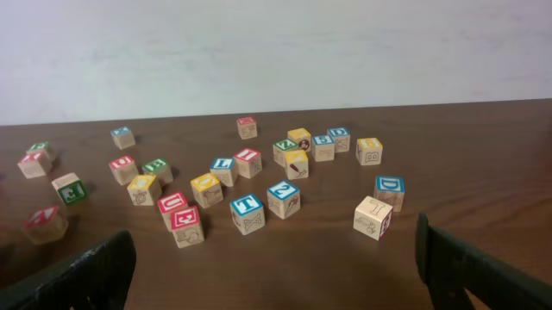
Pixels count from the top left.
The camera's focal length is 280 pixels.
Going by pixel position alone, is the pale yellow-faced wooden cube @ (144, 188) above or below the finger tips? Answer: above
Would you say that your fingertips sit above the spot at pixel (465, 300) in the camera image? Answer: yes
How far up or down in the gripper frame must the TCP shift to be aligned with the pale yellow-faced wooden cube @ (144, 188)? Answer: down by 12.1 centimeters
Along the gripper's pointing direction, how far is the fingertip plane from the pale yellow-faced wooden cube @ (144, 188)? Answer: roughly 24.0 centimeters
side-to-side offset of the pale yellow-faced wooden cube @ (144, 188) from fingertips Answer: left by 17.0 centimeters
